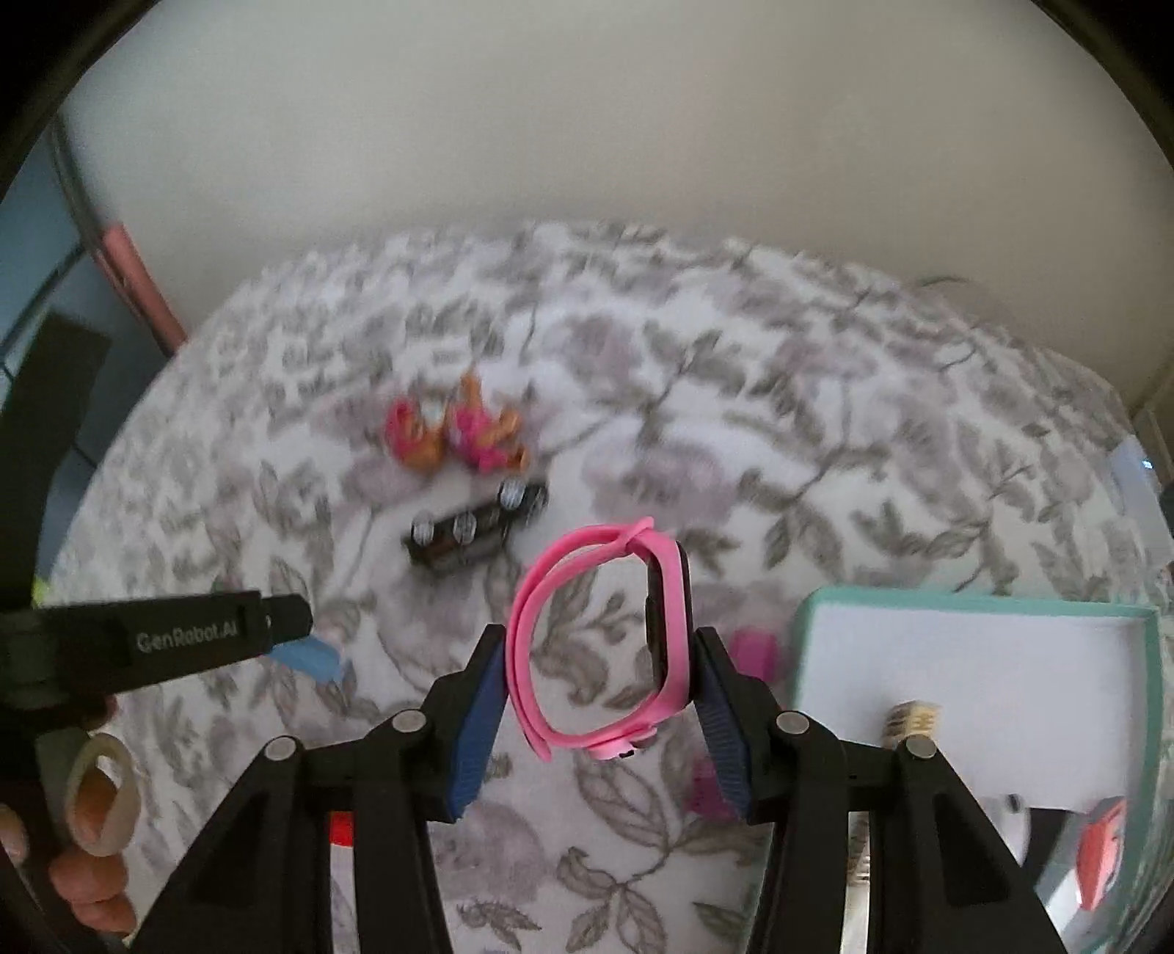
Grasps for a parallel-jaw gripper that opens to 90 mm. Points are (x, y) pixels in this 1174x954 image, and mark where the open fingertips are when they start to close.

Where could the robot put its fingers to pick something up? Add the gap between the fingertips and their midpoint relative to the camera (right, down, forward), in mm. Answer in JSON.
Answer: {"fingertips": [[412, 577], [571, 505]], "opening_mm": 85, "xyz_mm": [-50, 12, 210]}

